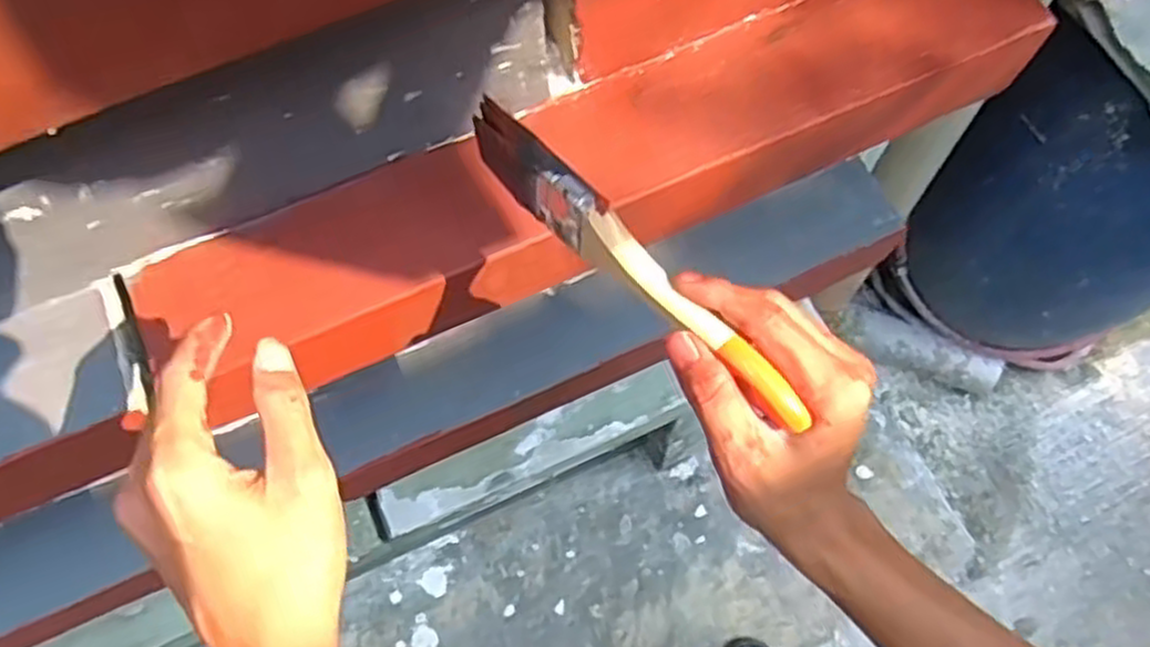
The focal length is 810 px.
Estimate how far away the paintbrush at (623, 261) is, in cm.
36.5
